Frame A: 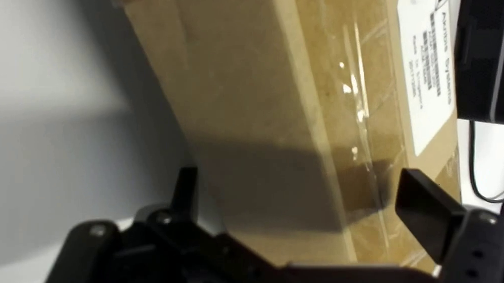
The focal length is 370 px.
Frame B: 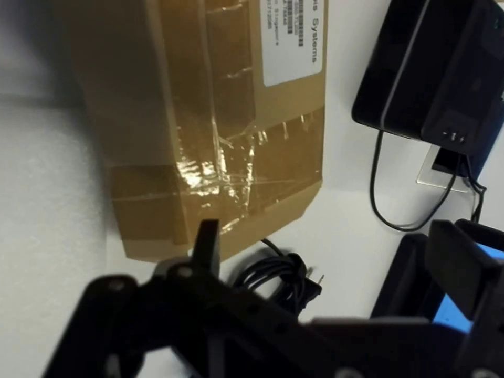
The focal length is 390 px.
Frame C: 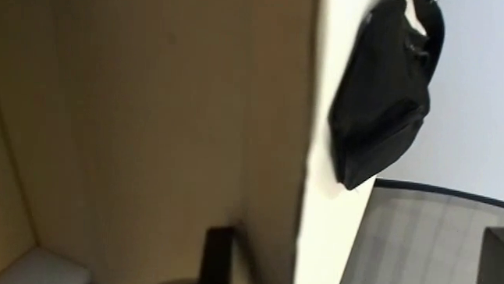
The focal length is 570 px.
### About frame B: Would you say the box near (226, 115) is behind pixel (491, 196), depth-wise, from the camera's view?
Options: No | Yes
No

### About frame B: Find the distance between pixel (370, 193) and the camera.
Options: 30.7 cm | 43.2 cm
43.2 cm

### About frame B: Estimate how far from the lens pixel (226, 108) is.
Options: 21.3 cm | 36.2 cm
21.3 cm

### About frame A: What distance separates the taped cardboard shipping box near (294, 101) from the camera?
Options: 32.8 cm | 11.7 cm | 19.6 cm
11.7 cm

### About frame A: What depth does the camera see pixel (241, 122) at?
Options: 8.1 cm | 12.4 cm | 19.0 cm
12.4 cm

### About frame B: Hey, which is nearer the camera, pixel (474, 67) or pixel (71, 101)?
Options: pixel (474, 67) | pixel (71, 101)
pixel (71, 101)

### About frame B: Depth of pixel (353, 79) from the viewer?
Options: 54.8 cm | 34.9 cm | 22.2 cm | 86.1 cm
34.9 cm

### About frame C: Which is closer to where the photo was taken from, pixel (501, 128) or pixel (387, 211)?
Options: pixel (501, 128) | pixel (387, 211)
pixel (387, 211)

